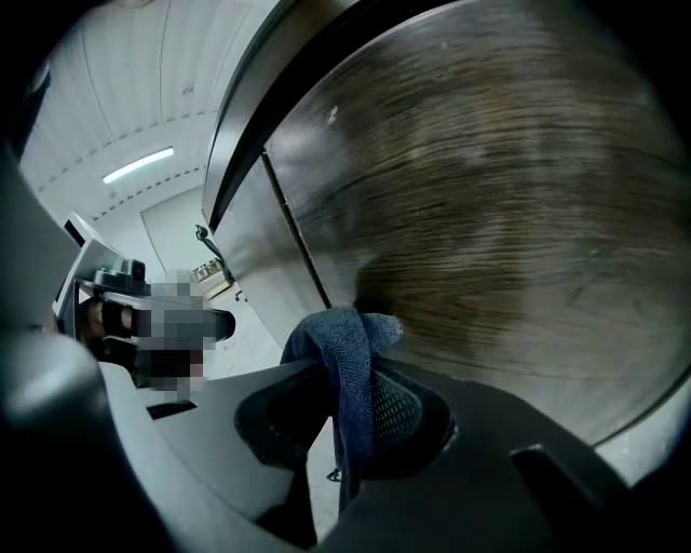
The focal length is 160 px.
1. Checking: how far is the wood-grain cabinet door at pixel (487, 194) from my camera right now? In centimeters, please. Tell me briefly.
5.0cm from the camera.
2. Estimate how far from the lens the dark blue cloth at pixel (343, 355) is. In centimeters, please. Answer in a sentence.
The depth is 8.2cm.
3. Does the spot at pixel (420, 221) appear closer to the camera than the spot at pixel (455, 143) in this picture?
No
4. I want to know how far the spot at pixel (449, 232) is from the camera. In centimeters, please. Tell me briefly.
About 6.9cm from the camera.
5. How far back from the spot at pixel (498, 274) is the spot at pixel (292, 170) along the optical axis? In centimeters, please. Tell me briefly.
Estimated 4.2cm.
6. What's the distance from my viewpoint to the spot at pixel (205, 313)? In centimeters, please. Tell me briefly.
Close to 10.0cm.
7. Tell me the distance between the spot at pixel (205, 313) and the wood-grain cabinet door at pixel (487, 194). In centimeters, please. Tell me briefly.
~18.1cm
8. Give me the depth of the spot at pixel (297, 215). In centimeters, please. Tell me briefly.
Depth: 12.6cm.
